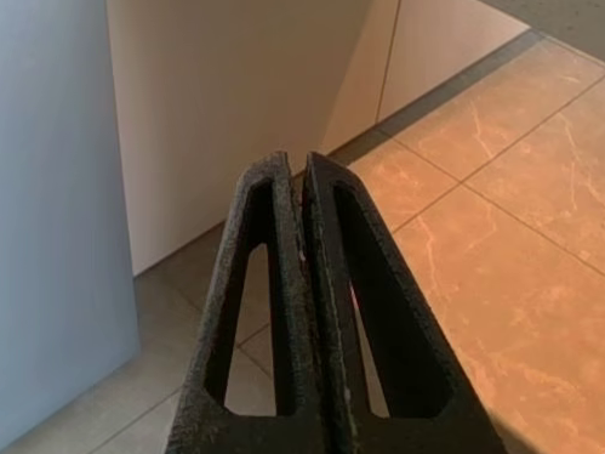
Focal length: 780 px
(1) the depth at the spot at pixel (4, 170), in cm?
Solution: It's roughly 77.7 cm from the lens.
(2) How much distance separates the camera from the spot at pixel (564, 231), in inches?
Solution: The depth is 56.4 in.
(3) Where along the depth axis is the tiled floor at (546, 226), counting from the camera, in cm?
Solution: 144.0 cm or so.
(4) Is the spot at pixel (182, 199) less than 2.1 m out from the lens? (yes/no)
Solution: yes
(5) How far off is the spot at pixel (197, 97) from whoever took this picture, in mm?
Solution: 1047 mm or so.
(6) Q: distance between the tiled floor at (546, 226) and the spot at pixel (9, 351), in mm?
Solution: It comes to 953 mm.
